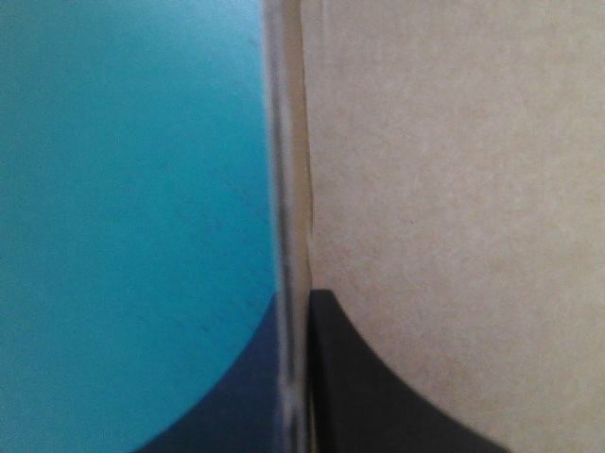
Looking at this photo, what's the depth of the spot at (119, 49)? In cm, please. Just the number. 31.4
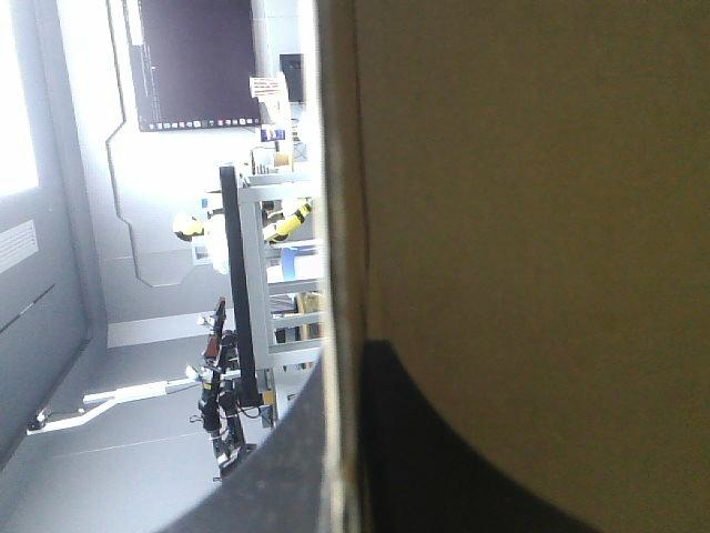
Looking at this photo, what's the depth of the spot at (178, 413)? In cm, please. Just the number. 398.4
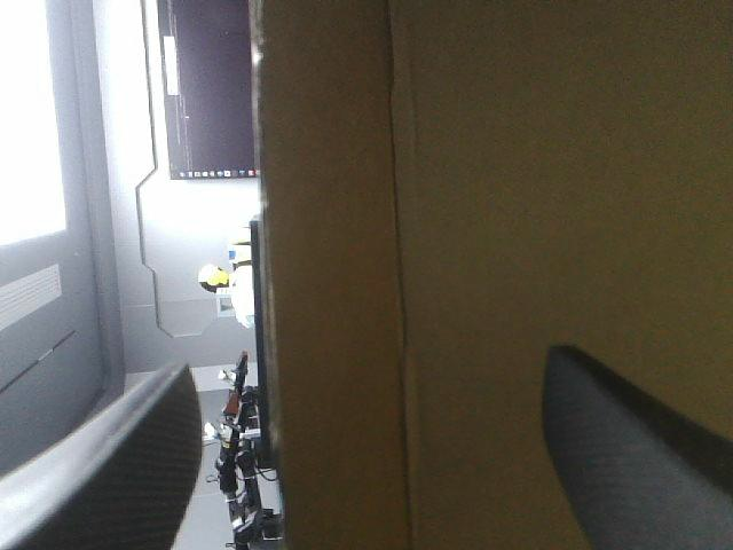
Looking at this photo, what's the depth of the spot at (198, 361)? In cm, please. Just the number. 552.4
